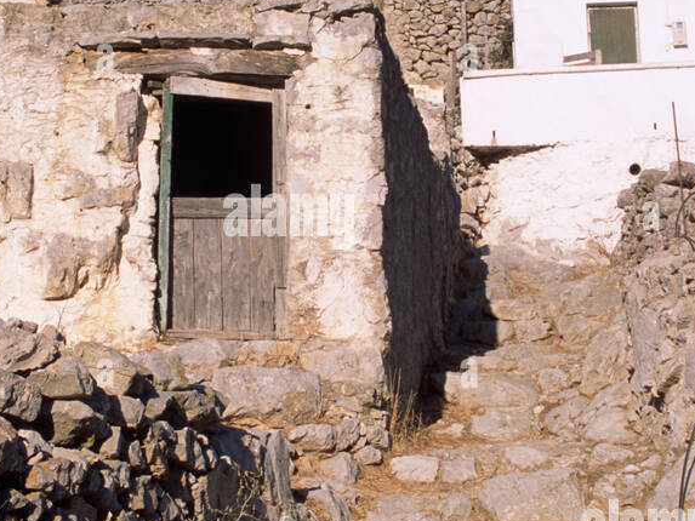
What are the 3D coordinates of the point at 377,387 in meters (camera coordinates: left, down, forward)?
(-0.20, 0.87, 7.67)

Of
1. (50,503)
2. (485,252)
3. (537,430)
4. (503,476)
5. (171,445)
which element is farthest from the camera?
(485,252)

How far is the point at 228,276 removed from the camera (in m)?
7.98

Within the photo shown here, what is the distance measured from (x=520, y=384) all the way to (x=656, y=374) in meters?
1.81

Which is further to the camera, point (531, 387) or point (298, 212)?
point (531, 387)

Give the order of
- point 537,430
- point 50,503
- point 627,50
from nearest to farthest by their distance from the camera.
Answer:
point 50,503
point 537,430
point 627,50

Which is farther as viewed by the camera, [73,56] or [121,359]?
[73,56]

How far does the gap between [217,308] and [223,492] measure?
83.4 inches

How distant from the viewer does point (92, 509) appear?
4.99m

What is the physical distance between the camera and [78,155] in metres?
7.75

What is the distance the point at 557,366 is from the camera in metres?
10.3

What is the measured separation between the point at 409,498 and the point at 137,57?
355 cm

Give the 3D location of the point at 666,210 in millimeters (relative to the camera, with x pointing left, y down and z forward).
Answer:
(-3810, -600, 13613)

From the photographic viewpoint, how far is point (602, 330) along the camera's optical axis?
417 inches

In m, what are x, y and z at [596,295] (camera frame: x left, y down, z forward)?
(-2.61, 0.37, 11.90)

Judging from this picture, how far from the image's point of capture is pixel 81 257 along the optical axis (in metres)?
7.65

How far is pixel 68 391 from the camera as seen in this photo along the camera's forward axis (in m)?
5.15

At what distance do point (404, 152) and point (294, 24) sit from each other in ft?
5.67

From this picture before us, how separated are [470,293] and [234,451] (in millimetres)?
7254

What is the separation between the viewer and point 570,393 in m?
9.53

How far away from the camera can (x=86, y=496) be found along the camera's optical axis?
195 inches

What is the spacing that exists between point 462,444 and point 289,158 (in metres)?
2.52
